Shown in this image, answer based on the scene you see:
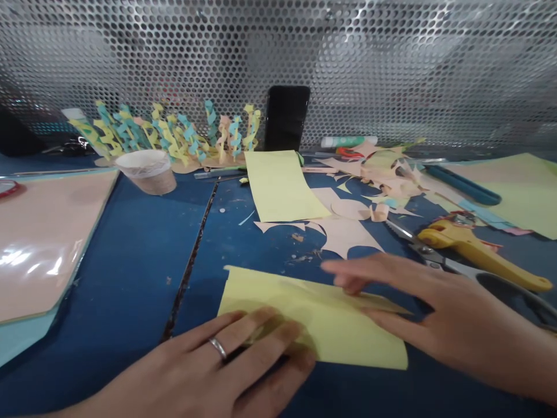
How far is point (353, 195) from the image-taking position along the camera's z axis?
0.34 metres

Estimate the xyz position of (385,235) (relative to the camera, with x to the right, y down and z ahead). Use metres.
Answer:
(0.142, 0.047, 0.271)

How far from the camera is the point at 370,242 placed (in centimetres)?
25.8

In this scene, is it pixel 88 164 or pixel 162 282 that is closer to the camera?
pixel 162 282

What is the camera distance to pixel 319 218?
0.916ft

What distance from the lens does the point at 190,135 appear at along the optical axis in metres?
0.32

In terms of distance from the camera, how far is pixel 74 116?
280 millimetres

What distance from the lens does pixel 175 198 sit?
27.7 cm

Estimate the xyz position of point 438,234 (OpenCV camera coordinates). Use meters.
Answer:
(0.195, 0.042, 0.258)

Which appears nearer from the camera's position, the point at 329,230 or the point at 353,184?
the point at 329,230

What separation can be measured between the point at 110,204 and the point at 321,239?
0.32 metres

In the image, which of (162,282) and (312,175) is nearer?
(162,282)

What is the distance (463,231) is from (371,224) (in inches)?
3.88

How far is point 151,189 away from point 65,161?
28.0 centimetres

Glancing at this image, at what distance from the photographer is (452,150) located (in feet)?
1.69

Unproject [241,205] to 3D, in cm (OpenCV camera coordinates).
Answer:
(-6.0, -0.8, 28.5)

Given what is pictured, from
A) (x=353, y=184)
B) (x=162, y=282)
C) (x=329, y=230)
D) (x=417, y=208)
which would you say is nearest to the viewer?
(x=162, y=282)

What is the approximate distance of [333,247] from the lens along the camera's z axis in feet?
0.80

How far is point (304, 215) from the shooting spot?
0.28m

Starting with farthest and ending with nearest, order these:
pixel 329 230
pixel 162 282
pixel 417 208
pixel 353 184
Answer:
pixel 353 184, pixel 417 208, pixel 329 230, pixel 162 282

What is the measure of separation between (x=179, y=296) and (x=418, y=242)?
0.969ft

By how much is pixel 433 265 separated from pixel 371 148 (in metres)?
0.30

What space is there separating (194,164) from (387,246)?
375 mm
